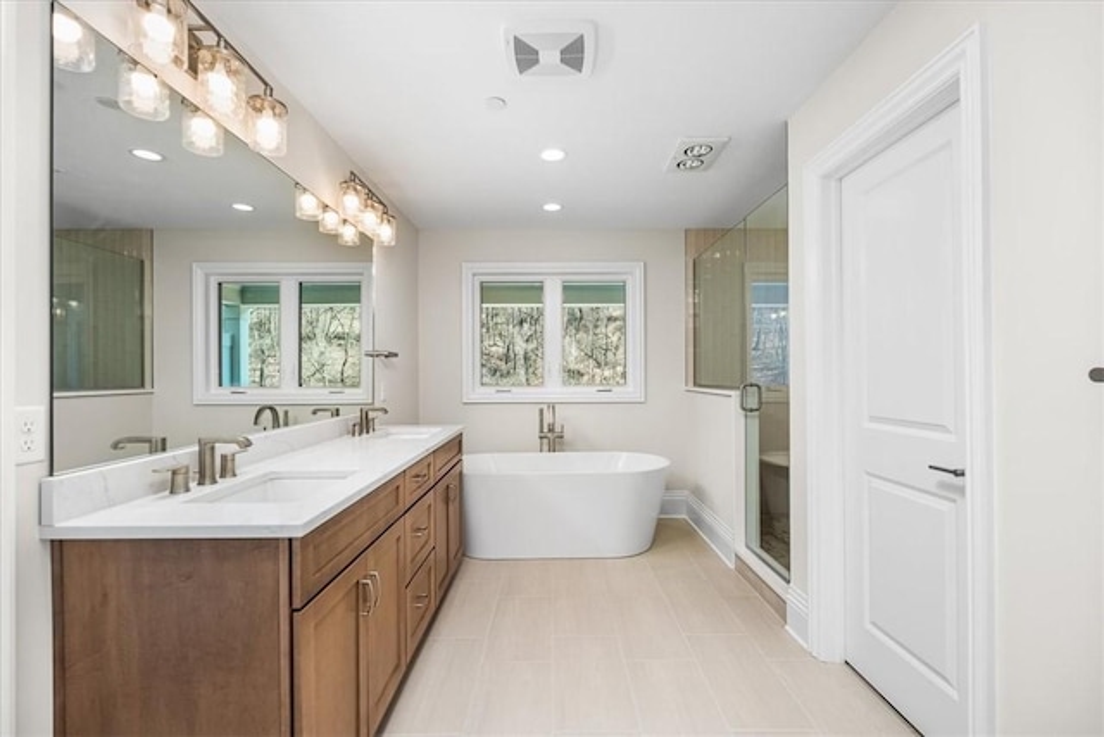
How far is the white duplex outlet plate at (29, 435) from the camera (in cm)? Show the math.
Edges: (30, 406), (30, 463)
True span ≈ 12.8 cm
Span in the image = 463 - 406 = 57 px
Focal length ≈ 530 px
Distance = focal length × true span / span in the image = 530 × 12.8 / 57 = 119.0 cm
